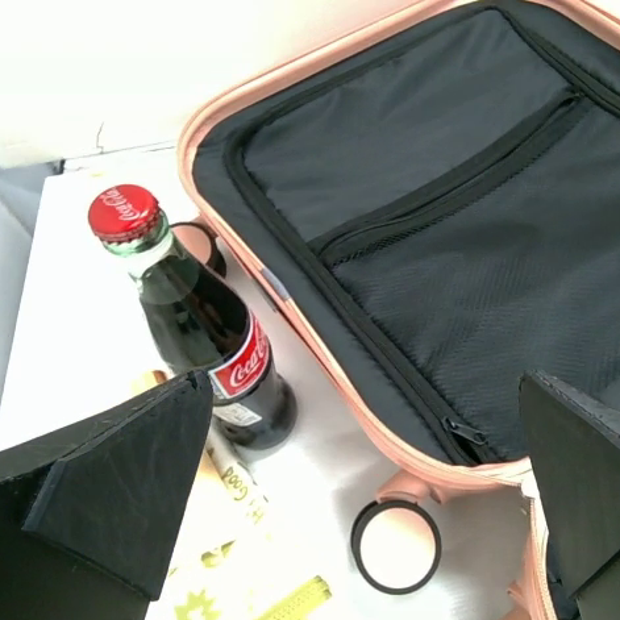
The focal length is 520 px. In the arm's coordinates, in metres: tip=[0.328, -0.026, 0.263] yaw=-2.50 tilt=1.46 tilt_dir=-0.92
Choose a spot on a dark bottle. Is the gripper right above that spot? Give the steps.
Dark bottle: at (204, 328)
Spot straight below the gripper: (386, 524)
Error right in the image ≈ -0.088 m
Error up in the image ≈ 0.072 m
Image right, in the arm's axes = (cos(yaw), sin(yaw)) = (cos(-2.50), sin(-2.50)) = (-0.801, -0.598)
Image up, in the arm's axes = (-sin(yaw), cos(yaw)) = (0.598, -0.801)
Move = error right × image right + error up × image up = -0.088 × (-0.801, -0.598) + 0.072 × (0.598, -0.801) = (0.114, -0.005) m
New position = tip + move = (0.328, -0.026) + (0.114, -0.005) = (0.442, -0.031) m
Distance to move = √(0.114² + (-0.005)²) = 0.114 m
Lined up (within 0.02 m)? 0.114 ≥ 0.02, so no
